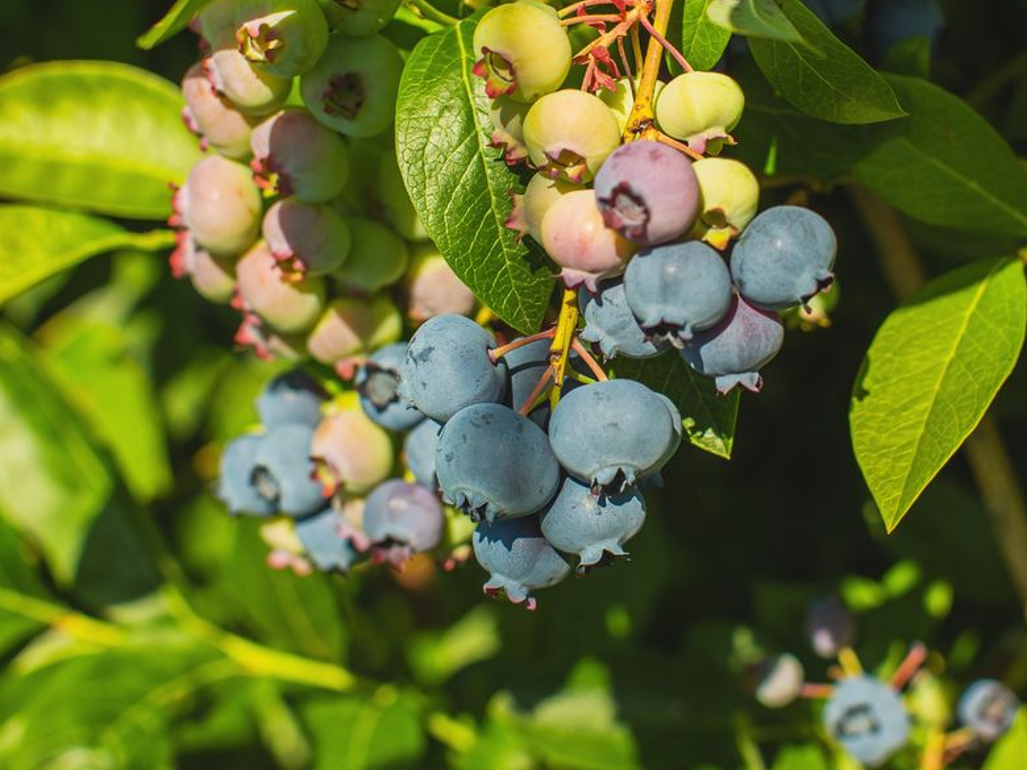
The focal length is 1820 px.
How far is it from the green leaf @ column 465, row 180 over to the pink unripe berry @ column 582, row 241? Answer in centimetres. approx. 2.3 centimetres
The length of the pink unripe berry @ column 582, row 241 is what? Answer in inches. approx. 0.4 inches
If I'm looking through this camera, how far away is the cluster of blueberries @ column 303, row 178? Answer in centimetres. approx. 24.9 centimetres
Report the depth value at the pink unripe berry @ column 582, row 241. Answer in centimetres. approx. 21.2 centimetres
